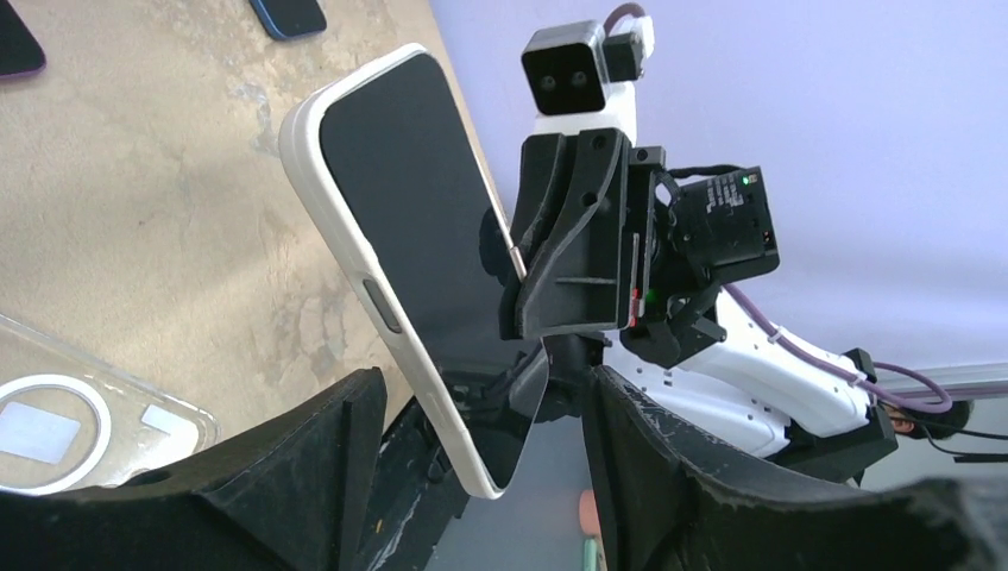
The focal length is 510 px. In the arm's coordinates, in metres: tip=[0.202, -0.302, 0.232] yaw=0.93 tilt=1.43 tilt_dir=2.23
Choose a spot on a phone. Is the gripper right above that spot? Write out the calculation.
Phone: at (383, 169)
Where the gripper would land: (438, 383)
Error right in the picture ≈ -0.041 m
Error up in the picture ≈ 0.050 m
Picture right, in the arm's axes = (cos(yaw), sin(yaw)) = (cos(0.93), sin(0.93)) = (0.598, 0.802)
Picture up, in the arm's axes = (-sin(yaw), cos(yaw)) = (-0.802, 0.598)
Move = error right × picture right + error up × picture up = -0.041 × (0.598, 0.802) + 0.050 × (-0.802, 0.598) = (-0.065, -0.003) m
New position = tip + move = (0.202, -0.302) + (-0.065, -0.003) = (0.137, -0.305) m
Distance to move = √((-0.065)² + (-0.003)²) = 0.065 m
Lined up (within 0.02 m)? 0.065 ≥ 0.02, so no
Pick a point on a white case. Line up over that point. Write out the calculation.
White case: at (302, 159)
Where the gripper would land: (438, 383)
Error right in the picture ≈ -0.064 m
Error up in the picture ≈ 0.037 m
Picture right, in the arm's axes = (cos(yaw), sin(yaw)) = (cos(0.93), sin(0.93)) = (0.598, 0.802)
Picture up, in the arm's axes = (-sin(yaw), cos(yaw)) = (-0.802, 0.598)
Move = error right × picture right + error up × picture up = -0.064 × (0.598, 0.802) + 0.037 × (-0.802, 0.598) = (-0.068, -0.029) m
New position = tip + move = (0.202, -0.302) + (-0.068, -0.029) = (0.134, -0.331) m
Distance to move = √((-0.068)² + (-0.029)²) = 0.074 m
Lined up to begin with (within 0.02 m)? 0.074 ≥ 0.02, so no
